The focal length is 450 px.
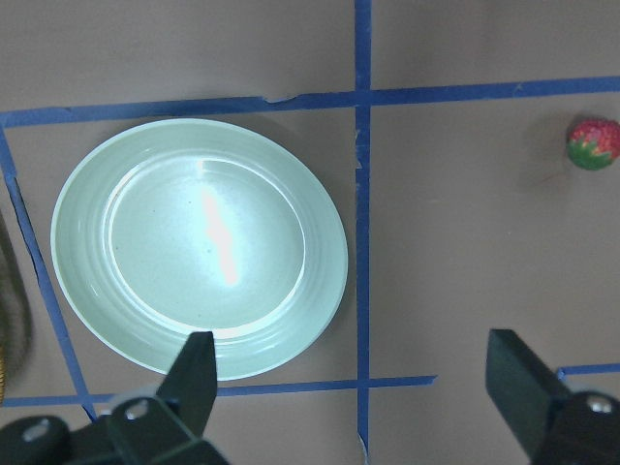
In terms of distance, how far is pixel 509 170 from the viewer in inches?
12.20

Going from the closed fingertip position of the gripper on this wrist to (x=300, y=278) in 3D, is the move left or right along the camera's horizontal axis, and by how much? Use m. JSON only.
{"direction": "left", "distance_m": 0.024}

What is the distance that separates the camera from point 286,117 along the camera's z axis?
0.29 meters

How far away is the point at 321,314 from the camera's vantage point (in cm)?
32.9

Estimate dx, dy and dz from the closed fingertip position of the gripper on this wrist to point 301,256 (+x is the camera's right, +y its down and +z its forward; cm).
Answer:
(-2.3, -2.1, 16.5)

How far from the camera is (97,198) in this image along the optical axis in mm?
297

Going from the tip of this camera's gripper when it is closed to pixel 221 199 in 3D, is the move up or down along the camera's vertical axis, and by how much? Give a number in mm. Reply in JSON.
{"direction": "up", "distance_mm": 61}

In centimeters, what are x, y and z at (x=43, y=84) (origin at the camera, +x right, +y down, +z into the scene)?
(-17.0, -9.1, 27.9)

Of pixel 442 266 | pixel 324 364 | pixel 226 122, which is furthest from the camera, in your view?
pixel 324 364

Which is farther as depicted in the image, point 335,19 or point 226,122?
point 226,122

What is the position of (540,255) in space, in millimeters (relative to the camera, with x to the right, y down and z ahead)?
(166, 18, 338)

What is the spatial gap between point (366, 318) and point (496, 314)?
0.10 m

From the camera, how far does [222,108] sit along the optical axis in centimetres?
28.8

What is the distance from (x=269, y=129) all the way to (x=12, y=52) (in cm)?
16.0

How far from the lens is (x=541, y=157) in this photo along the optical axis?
30.7 cm

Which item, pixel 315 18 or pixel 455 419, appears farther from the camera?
pixel 455 419

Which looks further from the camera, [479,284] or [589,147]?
[479,284]

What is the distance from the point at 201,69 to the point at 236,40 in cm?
2.8

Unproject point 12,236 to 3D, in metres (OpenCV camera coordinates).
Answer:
(-0.217, 0.004, 0.320)

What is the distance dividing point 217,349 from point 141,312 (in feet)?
0.21

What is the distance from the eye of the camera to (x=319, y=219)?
30.5 centimetres

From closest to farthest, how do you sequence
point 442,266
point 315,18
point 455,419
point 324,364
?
point 315,18 → point 442,266 → point 324,364 → point 455,419

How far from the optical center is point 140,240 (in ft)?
1.04

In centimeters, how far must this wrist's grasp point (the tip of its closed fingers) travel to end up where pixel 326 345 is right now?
21.4

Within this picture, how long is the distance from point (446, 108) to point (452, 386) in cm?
23.5

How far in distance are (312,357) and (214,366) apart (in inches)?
9.38

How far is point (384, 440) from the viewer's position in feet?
1.35
